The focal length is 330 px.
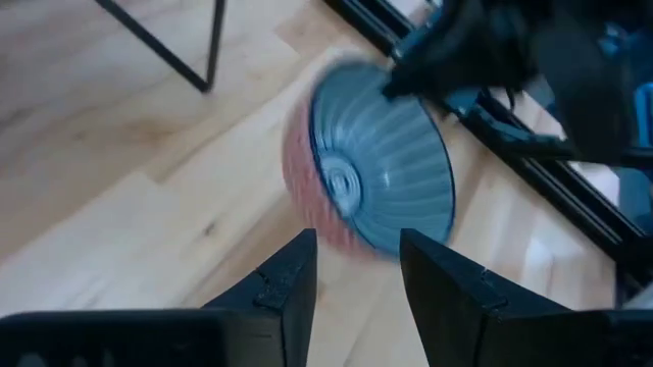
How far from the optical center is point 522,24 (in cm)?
15.7

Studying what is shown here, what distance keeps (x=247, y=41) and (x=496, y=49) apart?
0.891 feet

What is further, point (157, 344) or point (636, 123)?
point (636, 123)

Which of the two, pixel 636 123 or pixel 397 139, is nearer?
pixel 636 123

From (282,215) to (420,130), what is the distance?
0.456 ft

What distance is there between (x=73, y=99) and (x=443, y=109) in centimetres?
40.5

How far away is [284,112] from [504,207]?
0.986 feet

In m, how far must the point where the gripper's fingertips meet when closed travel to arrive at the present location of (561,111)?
0.091

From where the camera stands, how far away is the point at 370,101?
21.4 cm

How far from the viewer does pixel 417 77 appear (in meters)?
0.197

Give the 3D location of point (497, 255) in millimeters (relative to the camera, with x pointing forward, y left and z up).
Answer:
(378, -193, -79)

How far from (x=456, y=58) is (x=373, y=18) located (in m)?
0.319

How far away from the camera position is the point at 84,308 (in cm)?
20.6

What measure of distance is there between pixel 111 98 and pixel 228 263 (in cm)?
16.7

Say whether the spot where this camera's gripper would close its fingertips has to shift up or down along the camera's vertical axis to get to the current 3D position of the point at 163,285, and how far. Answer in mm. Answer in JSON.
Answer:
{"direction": "down", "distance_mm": 50}

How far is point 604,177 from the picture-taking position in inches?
21.78

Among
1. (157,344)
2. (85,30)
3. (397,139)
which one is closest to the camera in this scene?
(157,344)

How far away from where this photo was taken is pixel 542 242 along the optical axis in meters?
0.422

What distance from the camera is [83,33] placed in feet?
0.928

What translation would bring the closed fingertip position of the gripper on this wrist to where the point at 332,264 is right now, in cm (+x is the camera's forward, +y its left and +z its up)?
(17.9, 0.8, -4.9)

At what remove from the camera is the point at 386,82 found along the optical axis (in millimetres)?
211

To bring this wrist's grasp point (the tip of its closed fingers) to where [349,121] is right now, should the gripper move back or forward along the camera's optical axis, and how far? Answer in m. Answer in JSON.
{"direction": "forward", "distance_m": 0.096}

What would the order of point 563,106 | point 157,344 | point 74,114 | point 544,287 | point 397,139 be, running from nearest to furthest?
point 157,344 → point 563,106 → point 397,139 → point 74,114 → point 544,287

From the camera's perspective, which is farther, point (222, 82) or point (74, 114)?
point (222, 82)

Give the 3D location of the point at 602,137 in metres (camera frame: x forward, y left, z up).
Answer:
(0.126, -0.106, 0.019)

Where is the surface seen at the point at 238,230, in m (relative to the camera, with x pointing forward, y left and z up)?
(0.267, 0.074, -0.036)

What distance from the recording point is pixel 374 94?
211 millimetres
